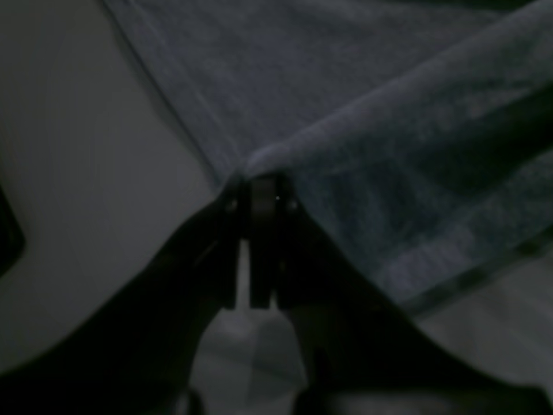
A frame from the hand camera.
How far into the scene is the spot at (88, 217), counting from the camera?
208 millimetres

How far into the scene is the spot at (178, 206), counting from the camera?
192 millimetres

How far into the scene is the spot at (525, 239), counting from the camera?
148 millimetres

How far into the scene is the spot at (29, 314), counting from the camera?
211 millimetres

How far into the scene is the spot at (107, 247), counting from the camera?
201 millimetres

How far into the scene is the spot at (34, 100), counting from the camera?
232 millimetres

